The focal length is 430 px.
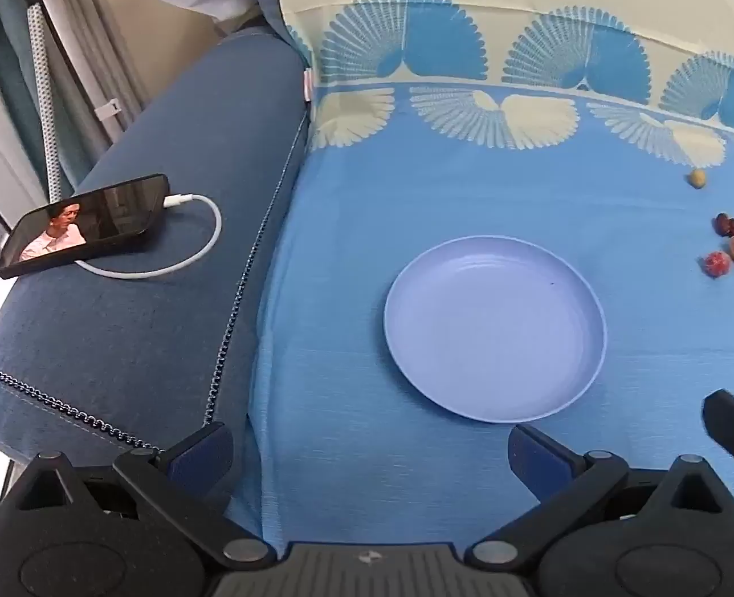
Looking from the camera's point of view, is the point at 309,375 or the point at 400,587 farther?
the point at 309,375

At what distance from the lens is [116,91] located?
30.32 inches

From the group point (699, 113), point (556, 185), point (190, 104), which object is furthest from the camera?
point (699, 113)

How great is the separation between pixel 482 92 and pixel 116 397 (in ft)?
2.196

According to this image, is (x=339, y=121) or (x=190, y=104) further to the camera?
(x=339, y=121)

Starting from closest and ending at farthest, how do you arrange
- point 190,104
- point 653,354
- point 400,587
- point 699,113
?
point 400,587 → point 653,354 → point 190,104 → point 699,113

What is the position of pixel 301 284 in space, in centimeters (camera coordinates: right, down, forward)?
(-6.7, -1.4, 43.6)

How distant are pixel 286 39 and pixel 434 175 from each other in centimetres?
34.8

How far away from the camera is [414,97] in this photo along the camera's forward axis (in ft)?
2.110

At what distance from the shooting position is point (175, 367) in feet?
0.935

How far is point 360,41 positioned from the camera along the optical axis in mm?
589

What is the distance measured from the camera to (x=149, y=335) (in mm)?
271

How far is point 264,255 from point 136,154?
17.8 cm

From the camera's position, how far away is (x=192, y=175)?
14.20 inches

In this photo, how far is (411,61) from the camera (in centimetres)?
61.2

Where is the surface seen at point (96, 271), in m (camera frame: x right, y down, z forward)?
(-0.201, -0.023, 0.268)

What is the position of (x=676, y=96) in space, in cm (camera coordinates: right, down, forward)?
(56.2, -38.4, 55.9)

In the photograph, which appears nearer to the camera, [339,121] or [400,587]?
[400,587]

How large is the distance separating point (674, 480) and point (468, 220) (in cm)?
44.0

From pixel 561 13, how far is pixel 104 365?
75.6 centimetres

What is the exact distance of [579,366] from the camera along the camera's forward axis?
1.106 feet

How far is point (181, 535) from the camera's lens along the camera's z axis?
6.1 centimetres

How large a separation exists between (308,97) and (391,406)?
20.03 inches
